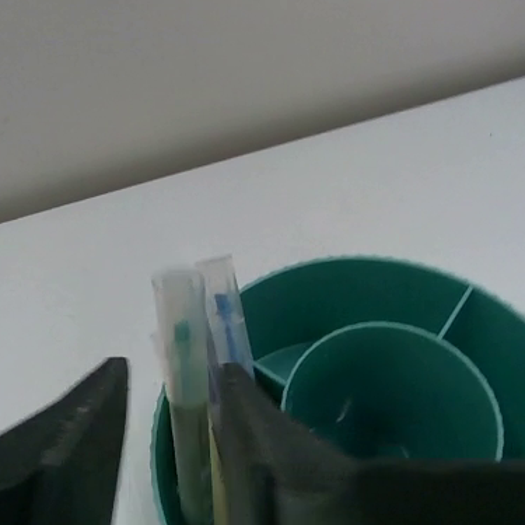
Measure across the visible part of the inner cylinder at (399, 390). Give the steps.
True size ≈ 6.0 cm
Endpoints: (283, 389), (492, 391)
Size in pixels = √((492 − 283)² + (391 − 389)²) = 209 px
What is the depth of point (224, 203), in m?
0.361
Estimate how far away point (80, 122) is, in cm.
34.3
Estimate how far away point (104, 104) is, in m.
0.337
